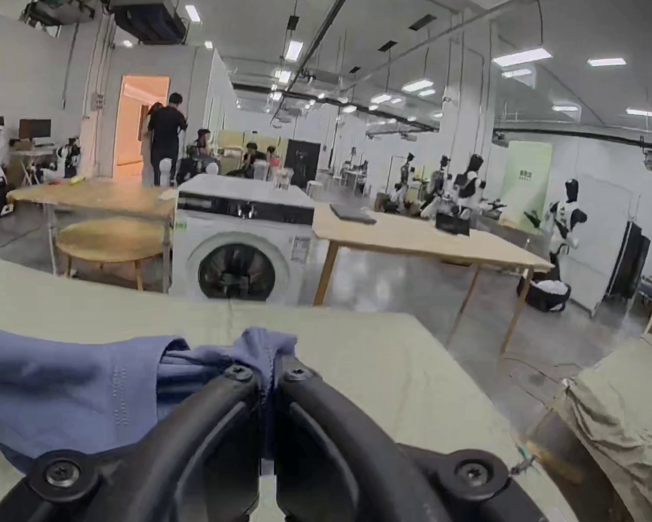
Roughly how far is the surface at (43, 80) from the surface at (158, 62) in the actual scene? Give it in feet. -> As the crow flies, the surface at (43, 80) to the surface at (158, 62) is 8.0 ft.
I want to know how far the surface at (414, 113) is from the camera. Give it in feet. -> In this image, the depth of the surface at (414, 113) is roughly 24.9 ft.
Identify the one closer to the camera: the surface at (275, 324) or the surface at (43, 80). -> Between the surface at (275, 324) and the surface at (43, 80), the one that comes first in depth is the surface at (275, 324).
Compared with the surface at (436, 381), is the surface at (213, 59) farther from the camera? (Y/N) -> Y
